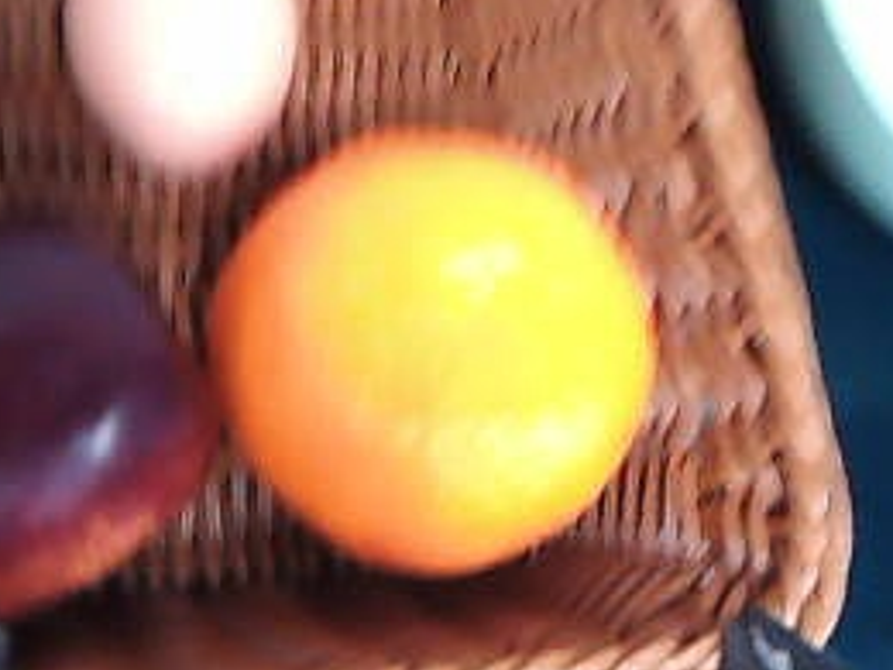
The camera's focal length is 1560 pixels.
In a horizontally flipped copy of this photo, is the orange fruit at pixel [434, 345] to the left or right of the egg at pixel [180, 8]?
left
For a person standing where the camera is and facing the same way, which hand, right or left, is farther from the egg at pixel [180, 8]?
right
